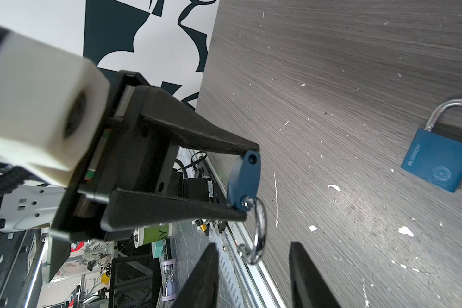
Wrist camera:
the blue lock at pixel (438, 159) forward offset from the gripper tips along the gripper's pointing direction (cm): 7
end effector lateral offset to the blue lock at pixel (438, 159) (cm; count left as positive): -14
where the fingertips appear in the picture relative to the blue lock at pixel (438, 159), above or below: below
